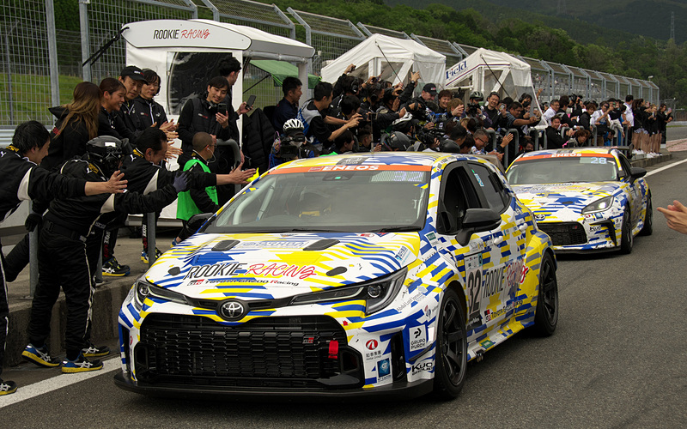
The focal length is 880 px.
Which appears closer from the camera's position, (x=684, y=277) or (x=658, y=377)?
(x=658, y=377)

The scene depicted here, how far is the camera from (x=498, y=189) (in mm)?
7285

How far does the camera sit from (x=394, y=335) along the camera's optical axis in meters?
4.84

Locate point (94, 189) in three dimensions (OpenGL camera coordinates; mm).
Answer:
(-1656, 168, -5867)

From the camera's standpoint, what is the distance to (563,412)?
16.9 ft

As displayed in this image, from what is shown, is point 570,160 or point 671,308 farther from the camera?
point 570,160

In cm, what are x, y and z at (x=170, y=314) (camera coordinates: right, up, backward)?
(-97, -56, -495)

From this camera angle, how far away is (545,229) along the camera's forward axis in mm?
11742

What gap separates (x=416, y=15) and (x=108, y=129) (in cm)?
6910

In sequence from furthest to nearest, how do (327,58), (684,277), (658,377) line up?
1. (327,58)
2. (684,277)
3. (658,377)

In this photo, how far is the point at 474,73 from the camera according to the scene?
75.7ft

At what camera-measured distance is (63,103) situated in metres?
11.5

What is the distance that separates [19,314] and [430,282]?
132 inches

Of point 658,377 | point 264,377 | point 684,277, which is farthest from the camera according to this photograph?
point 684,277

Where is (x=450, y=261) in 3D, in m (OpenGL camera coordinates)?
(0.67, -0.29, -5.56)

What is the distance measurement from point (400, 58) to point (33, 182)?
14.7 m

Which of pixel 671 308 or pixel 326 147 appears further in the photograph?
pixel 326 147

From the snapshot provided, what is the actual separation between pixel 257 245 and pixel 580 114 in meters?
20.2

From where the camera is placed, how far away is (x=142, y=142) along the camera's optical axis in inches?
270

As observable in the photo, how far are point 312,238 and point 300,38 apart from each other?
1286 centimetres

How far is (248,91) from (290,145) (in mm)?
3638

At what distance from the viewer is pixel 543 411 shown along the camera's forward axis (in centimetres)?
516

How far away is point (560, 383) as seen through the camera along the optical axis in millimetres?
5781
